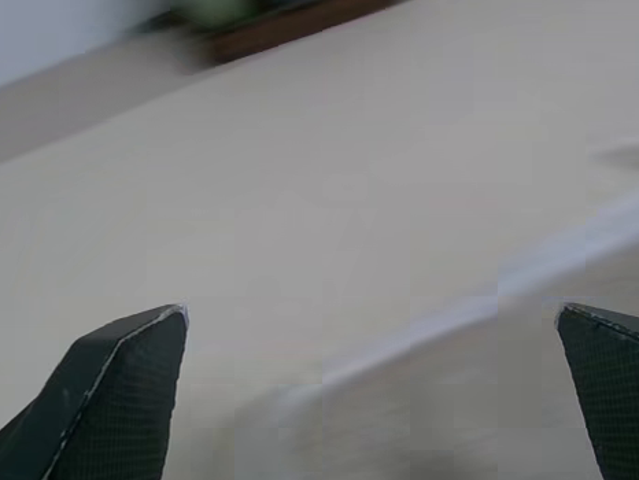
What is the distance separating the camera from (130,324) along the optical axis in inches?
3.28

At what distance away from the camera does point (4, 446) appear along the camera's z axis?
0.191ft

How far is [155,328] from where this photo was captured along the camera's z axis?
0.086m

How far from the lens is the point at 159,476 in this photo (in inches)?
3.18

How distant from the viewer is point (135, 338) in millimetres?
78

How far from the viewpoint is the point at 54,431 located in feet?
0.193
